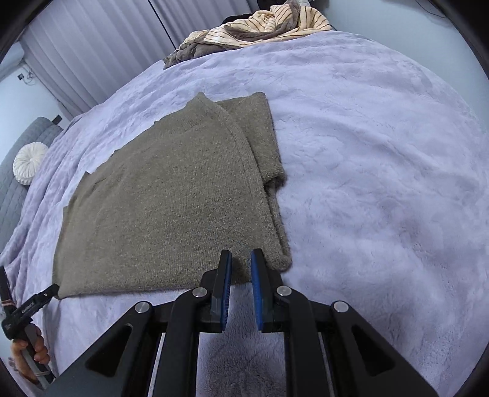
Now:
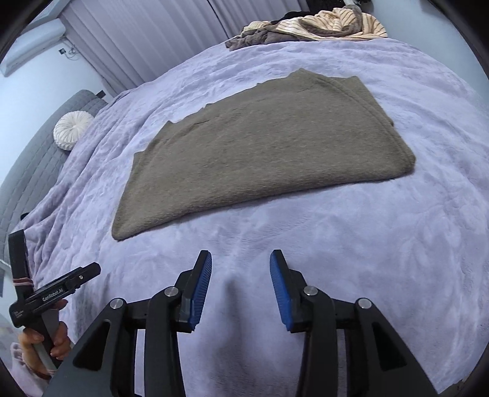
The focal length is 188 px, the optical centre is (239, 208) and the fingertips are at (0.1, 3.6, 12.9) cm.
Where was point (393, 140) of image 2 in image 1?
[258, 222]
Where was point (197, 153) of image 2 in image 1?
[86, 227]
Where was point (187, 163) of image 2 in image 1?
[80, 240]
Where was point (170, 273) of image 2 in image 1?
[80, 339]
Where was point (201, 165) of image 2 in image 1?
[85, 245]
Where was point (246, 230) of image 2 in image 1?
[110, 318]
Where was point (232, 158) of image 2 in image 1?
[99, 244]
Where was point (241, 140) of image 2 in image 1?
[109, 218]
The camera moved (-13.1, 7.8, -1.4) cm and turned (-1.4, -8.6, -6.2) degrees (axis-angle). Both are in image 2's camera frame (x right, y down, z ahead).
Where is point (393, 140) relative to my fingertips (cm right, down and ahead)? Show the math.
In image 1: (258, 222)
Lens distortion: too large to triangulate
Estimated depth ≈ 13.7 cm
Right of the camera ≈ 16.1 cm
Down from the camera ≈ -7.0 cm
From the fingertips = (right, down, depth) - fingertips = (16.1, -7.0, 13.7) - (0.1, 3.6, 12.9) = (16.0, -10.6, 0.8) cm
Between the fingers? no
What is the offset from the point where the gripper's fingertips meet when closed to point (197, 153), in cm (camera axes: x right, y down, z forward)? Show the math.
In image 1: (86, 227)
Lens distortion: too large to triangulate
Estimated depth ≈ 25.2 cm
Right of the camera ≈ -5.9 cm
Down from the camera ≈ -7.8 cm
From the fingertips = (right, down, depth) - fingertips = (-5.9, -7.8, 25.2) - (0.1, 3.6, 12.9) = (-6.0, -11.4, 12.3) cm
Between the fingers? no
